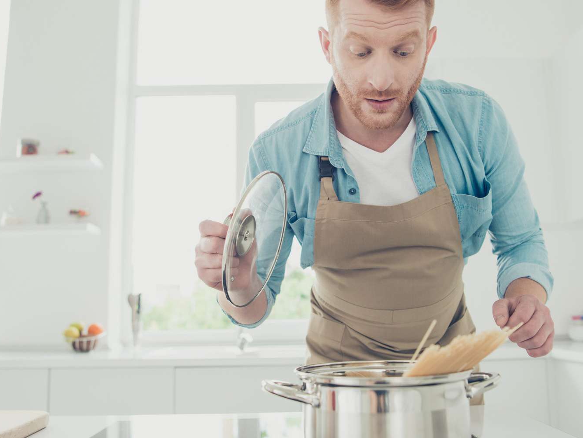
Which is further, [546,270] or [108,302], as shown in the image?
[108,302]

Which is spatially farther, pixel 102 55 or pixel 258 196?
pixel 102 55

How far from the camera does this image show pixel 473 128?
4.21ft

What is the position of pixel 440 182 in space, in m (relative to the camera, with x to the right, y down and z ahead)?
(0.32, -0.08, 1.24)

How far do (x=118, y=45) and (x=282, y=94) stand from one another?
3.20 feet

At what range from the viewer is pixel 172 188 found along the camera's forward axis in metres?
3.45

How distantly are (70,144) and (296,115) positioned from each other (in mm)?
2237

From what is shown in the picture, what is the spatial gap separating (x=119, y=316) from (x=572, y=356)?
7.70 ft

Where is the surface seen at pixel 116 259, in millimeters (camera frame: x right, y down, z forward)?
(-982, 228, 3286)

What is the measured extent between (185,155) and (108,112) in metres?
0.50

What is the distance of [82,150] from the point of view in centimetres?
324

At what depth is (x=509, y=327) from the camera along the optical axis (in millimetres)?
878

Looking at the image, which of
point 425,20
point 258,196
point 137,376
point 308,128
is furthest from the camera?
point 137,376

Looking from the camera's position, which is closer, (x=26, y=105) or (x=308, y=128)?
(x=308, y=128)

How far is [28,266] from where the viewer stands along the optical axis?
10.4ft

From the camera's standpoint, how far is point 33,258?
3.18 metres

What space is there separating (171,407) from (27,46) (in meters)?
2.22

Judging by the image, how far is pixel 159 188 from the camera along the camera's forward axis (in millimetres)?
3459

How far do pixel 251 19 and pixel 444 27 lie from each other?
1179 mm

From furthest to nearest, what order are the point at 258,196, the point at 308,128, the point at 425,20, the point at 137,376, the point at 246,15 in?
the point at 246,15 > the point at 137,376 > the point at 308,128 > the point at 425,20 > the point at 258,196

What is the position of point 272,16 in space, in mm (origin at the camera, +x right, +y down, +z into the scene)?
(-116, -1262, 3614)

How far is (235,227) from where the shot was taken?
752mm

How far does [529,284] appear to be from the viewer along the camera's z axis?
3.78ft
